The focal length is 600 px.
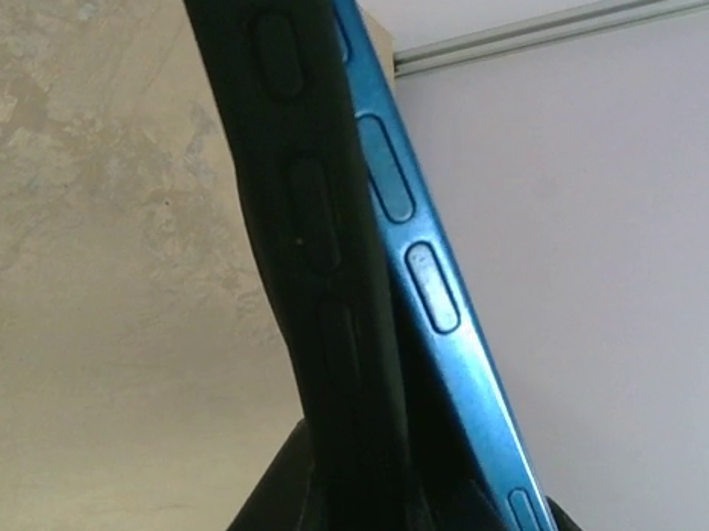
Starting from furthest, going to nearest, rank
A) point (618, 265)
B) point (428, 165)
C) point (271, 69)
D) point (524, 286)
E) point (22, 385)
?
1. point (428, 165)
2. point (524, 286)
3. point (618, 265)
4. point (22, 385)
5. point (271, 69)

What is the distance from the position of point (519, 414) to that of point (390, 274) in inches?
29.48

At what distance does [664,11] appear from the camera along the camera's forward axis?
2.271 feet

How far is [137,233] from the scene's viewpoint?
381mm

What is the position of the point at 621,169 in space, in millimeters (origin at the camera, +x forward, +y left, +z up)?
(718, -327, 117)

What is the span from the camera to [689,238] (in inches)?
26.81

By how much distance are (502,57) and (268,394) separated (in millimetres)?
560

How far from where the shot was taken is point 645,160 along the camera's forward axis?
2.317ft

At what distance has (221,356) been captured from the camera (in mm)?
445

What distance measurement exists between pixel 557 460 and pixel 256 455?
1.412 ft

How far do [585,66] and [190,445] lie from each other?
64.5cm

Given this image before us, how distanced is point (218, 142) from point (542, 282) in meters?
0.469

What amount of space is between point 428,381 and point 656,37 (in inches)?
30.85

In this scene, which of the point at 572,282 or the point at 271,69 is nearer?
the point at 271,69

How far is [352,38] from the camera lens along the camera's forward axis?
58 millimetres

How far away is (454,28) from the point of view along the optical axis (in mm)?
777

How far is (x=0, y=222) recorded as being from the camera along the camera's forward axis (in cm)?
30.1

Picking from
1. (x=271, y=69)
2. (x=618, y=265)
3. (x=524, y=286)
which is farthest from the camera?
(x=524, y=286)

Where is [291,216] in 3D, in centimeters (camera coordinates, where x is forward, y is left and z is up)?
(5.8, 0.6, 0.5)

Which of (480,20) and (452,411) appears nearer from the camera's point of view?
(452,411)

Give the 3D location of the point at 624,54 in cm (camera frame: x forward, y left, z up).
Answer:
(72.0, -33.5, 26.2)

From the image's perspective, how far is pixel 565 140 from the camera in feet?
2.461
